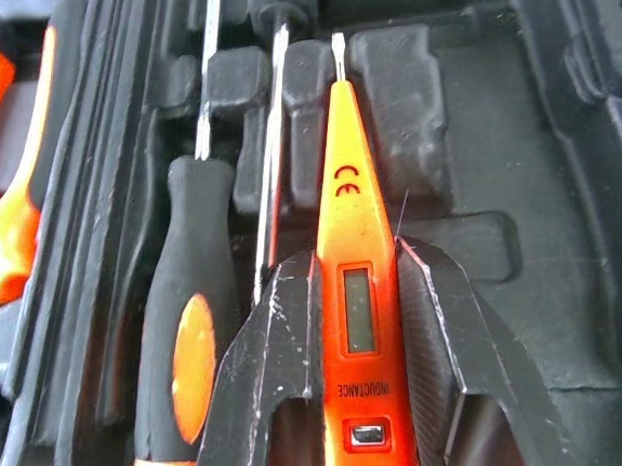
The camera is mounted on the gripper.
**What's the distance from my viewpoint to the seated black-and-orange-handled screwdriver located at x=182, y=346 (cm)? Format: JSON**
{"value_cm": 9.5}

**What's the distance from my viewpoint to the point at x=473, y=174 (cm)? Format: JSON**
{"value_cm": 11.4}

**What's the distance from my viewpoint to the point at x=42, y=369 (cm)? Format: JSON**
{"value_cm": 10.0}

**What's the distance from my viewpoint to the point at x=614, y=262 (cm)? Format: JSON**
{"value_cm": 9.7}

**What's the distance from my viewpoint to the point at x=493, y=334 (cm)? Format: JSON**
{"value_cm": 6.3}

**What's the distance from my viewpoint to the point at x=392, y=289 (cm)? Format: JSON**
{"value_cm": 8.9}

**If you measured from the camera, would the point at x=392, y=22 or the point at x=462, y=225 be closer? Format: JSON**
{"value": "point at x=462, y=225"}

